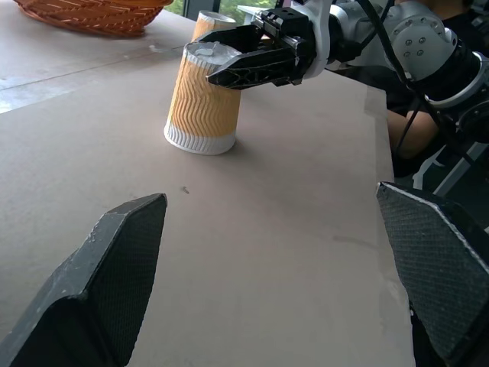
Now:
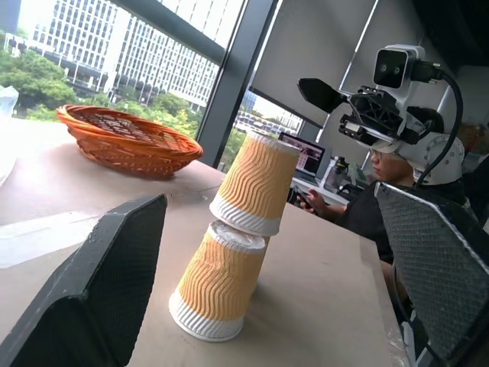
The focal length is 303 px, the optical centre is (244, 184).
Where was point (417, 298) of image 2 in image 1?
on the gripper
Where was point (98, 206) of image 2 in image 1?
[43, 69]
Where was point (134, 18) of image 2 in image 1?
out of view
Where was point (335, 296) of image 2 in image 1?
[325, 146]
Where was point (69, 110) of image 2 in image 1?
out of view
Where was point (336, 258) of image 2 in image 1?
[334, 110]
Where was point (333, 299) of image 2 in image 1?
[322, 149]
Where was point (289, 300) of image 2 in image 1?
[269, 152]
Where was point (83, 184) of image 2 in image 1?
[24, 47]
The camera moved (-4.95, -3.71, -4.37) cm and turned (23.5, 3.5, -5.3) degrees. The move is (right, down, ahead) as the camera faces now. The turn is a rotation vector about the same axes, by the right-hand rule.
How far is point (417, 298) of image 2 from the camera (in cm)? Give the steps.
In image 1: it moves with the camera, so can't triangulate
Depth ≈ 7.8 cm
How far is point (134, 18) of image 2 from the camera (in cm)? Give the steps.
In image 1: out of view, so can't triangulate
Depth ≈ 111.6 cm
